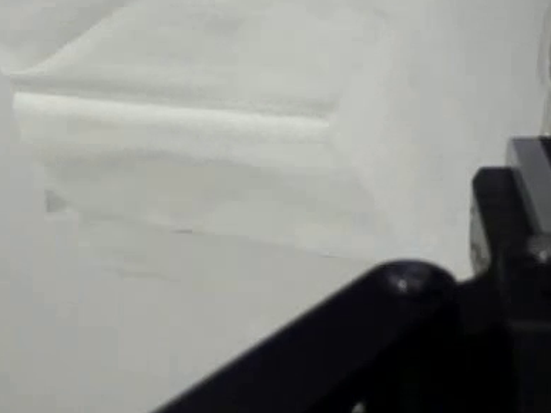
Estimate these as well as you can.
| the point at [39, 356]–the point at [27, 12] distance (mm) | 248 |
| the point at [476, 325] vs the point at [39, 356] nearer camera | point at [476, 325] |
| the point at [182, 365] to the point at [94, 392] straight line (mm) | 74 |
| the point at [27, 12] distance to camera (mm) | 396 |
